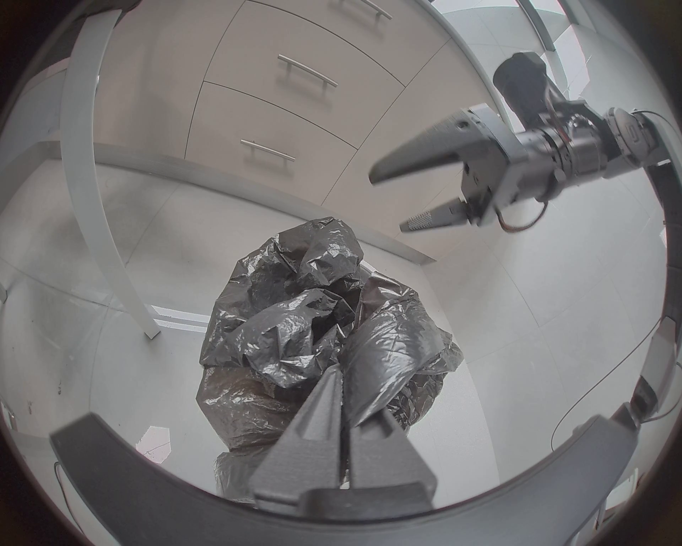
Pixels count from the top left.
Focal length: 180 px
Input: Along the viewing direction, how far away is point (274, 149)?
Output: ~42.6 cm.
Input: Given point (348, 188) and point (202, 324), return the one farther from the camera.
Output: Point (348, 188).
Input: which is nearer, point (180, 268) or point (226, 182)
Output: Point (180, 268).
Input: Please tell me the depth of point (415, 252) as seen from the camera.
Output: ~101.0 cm.
Input: How far from the camera would you say point (251, 215) is?
Output: ~55.6 cm.
